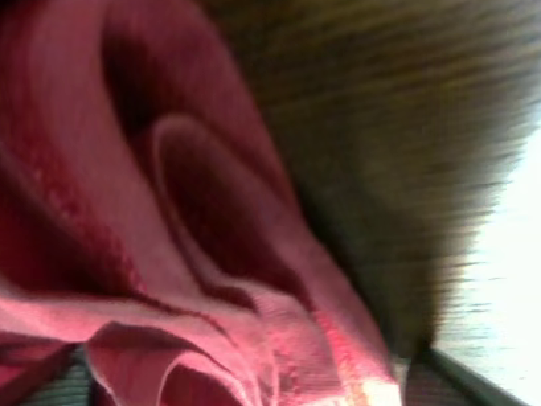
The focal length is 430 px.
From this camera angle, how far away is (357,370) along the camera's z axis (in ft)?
0.290

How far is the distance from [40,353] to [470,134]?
0.105 metres

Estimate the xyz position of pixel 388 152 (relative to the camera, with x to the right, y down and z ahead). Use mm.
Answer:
(17, -7, 62)

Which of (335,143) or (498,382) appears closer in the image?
(335,143)

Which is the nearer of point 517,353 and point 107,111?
point 107,111

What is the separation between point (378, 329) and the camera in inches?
3.43

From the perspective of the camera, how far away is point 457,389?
7.4 centimetres

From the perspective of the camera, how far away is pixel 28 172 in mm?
67

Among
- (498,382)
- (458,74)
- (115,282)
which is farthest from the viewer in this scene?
(498,382)

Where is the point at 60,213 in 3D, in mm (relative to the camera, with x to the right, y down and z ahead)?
(-35, 2, 70)

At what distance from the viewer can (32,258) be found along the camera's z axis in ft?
0.249

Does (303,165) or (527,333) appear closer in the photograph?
(303,165)

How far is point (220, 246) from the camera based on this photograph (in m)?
0.073

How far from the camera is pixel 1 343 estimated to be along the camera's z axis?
0.327 ft

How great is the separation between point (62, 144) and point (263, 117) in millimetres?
31

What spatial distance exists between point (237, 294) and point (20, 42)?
0.165 feet

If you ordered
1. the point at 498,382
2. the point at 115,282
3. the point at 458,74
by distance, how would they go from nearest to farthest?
the point at 458,74 → the point at 115,282 → the point at 498,382

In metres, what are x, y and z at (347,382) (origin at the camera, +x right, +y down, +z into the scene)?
(0.016, 0.037, 0.089)

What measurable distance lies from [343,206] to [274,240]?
0.041 feet

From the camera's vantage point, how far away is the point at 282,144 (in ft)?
0.208

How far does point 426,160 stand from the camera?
2.44 inches

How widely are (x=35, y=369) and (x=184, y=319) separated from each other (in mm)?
28
